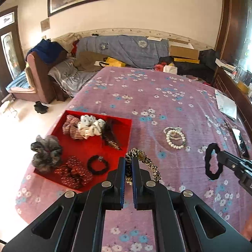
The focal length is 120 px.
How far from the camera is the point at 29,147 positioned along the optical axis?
1.154 meters

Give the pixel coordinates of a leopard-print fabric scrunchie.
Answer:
(145, 164)

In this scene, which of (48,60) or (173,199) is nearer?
(173,199)

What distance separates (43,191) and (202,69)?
165.6 centimetres

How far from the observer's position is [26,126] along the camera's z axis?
1.382 meters

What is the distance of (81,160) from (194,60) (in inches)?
57.30

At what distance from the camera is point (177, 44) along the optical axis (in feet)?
4.059

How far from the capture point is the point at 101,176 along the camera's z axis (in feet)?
0.899

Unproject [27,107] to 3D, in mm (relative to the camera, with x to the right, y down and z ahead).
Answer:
(-1866, -367, 1670)

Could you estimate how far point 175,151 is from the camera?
0.334 meters

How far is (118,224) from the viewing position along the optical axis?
0.201 m

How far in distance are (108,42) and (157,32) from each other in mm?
756

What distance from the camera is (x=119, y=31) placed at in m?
1.466

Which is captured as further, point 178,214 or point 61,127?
point 61,127

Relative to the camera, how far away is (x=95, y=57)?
151.3 cm

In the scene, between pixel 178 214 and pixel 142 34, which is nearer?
pixel 178 214

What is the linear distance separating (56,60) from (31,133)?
1.152m

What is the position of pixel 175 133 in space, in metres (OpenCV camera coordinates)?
(0.168, 0.026, 0.378)
